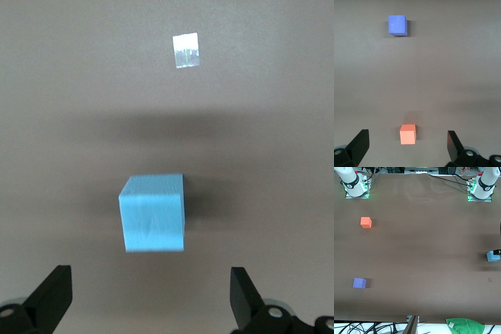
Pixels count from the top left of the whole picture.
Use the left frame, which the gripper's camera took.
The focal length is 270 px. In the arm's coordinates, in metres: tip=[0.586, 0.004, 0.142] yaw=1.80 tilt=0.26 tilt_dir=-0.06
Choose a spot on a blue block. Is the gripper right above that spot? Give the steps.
Blue block: at (152, 213)
Going straight down, the gripper lands at: (165, 199)
Gap right in the image ≈ -0.014 m
Gap up in the image ≈ -0.014 m
Image right, in the arm's axes = (cos(yaw), sin(yaw)) = (cos(1.80), sin(1.80)) = (-0.227, 0.974)
Image up, in the arm's axes = (-sin(yaw), cos(yaw)) = (-0.974, -0.227)
Move = gap right × image right + gap up × image up = -0.014 × (-0.227, 0.974) + (-0.014) × (-0.974, -0.227) = (0.017, -0.010) m
Target = tip + move = (0.586, 0.004) + (0.017, -0.010) = (0.603, -0.006) m
Length of the move = √(0.017² + (-0.010)²) = 0.01972 m
Lined up (within 0.02 m)? 0.01972 < 0.02, so yes
